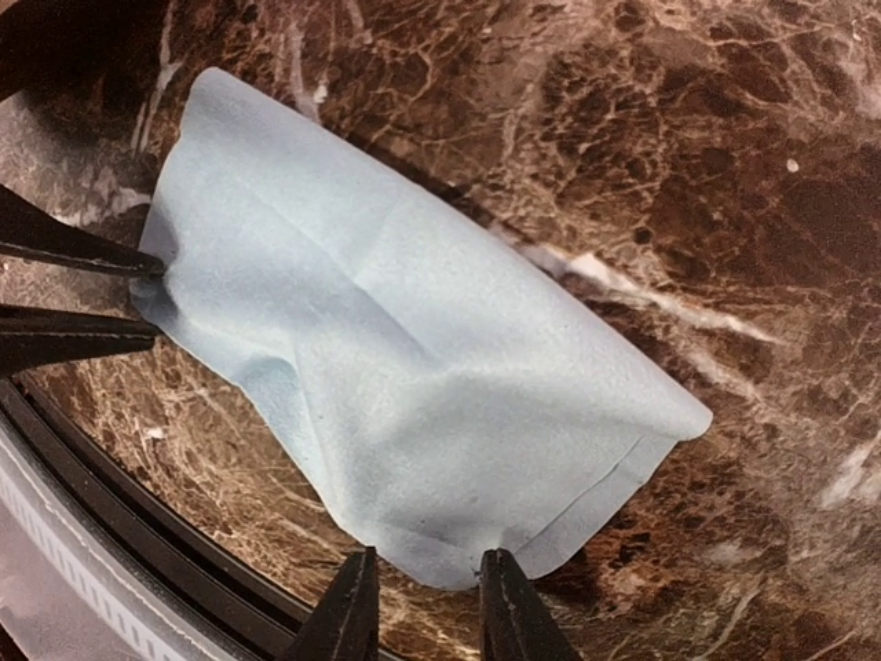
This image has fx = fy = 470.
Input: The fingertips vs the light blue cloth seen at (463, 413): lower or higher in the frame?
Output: Lower.
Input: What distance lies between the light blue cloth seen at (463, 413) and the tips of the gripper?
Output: 37 mm.
